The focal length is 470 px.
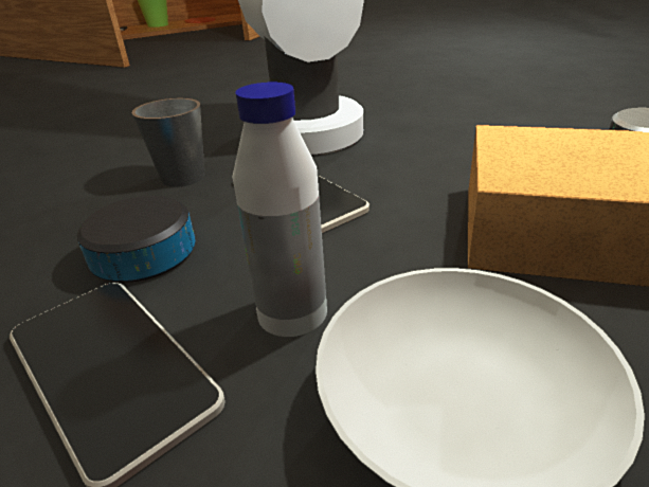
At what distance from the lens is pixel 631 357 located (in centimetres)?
27.6

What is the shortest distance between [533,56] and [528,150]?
0.666m

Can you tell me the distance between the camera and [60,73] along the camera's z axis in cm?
98.9

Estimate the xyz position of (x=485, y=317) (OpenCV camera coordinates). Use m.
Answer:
(0.101, 0.046, 0.293)

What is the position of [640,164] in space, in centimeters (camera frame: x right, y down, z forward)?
(23.4, -5.8, 34.0)

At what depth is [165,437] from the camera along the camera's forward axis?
9.57 inches

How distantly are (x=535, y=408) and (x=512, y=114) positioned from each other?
19.52 inches

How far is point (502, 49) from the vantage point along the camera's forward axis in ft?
3.222

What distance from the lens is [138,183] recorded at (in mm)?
518

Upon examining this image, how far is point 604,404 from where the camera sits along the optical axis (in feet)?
0.748

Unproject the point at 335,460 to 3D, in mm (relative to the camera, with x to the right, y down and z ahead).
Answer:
(5, 108, 235)

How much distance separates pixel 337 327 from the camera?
26.8 centimetres

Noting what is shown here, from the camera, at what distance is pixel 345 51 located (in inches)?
40.91

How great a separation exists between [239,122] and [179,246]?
0.345m

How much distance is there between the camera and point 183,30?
1.367 m

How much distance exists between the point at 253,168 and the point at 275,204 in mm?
22

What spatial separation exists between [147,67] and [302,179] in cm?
89.5
